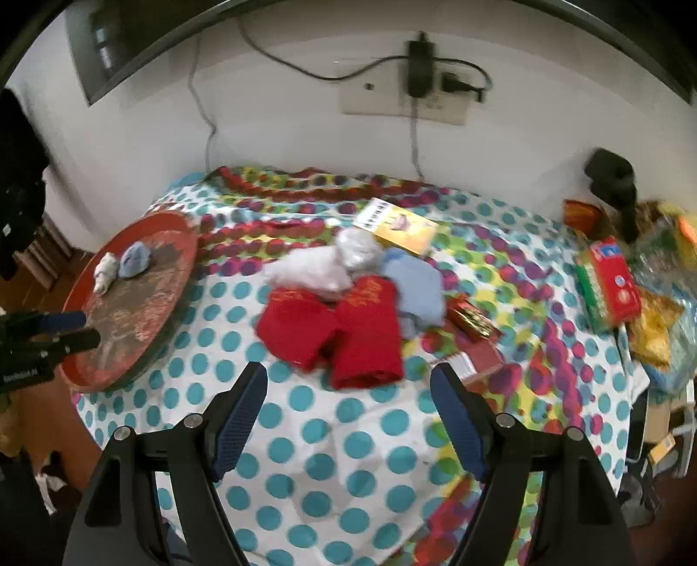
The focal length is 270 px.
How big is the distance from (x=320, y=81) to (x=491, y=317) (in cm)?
37.1

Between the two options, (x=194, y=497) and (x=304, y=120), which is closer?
(x=194, y=497)

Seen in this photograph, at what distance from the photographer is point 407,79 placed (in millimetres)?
231

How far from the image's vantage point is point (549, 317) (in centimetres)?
24.1

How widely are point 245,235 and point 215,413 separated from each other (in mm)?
328

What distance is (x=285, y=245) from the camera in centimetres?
33.9

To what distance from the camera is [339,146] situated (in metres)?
0.38

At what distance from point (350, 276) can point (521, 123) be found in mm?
305

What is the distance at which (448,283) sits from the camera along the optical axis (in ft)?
0.93

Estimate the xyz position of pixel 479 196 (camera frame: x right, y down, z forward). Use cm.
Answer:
(19.9, -13.5, 36.1)

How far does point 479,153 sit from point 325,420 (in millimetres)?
379

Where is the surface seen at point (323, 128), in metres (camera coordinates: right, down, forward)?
(-0.038, -0.237, 0.362)

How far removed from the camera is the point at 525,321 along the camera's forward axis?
236 mm

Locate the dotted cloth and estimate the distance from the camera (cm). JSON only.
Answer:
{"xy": [349, 436], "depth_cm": 19.7}

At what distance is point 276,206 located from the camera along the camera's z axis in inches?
15.51

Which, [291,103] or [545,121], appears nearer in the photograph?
[545,121]

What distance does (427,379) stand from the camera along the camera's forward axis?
0.727ft

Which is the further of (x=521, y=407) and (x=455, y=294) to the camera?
(x=455, y=294)
